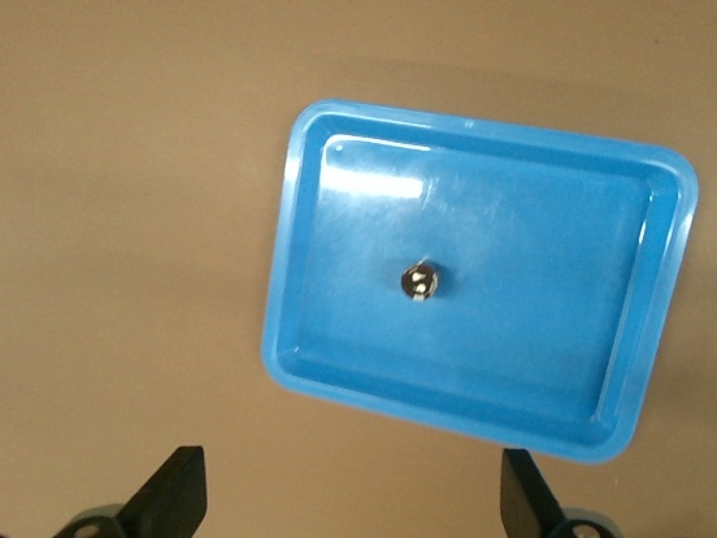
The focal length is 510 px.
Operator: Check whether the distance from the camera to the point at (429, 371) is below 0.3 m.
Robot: nope
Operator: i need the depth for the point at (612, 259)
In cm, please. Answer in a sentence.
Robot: Looking through the camera, the point at (612, 259) is about 41.7 cm away.
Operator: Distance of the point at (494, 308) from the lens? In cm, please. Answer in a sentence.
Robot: The distance between the lens and the point at (494, 308) is 44.5 cm.
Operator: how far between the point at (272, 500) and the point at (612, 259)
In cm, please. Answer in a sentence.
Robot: The real-world distance between the point at (272, 500) and the point at (612, 259) is approximately 40.9 cm.
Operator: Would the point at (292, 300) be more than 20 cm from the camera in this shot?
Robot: yep
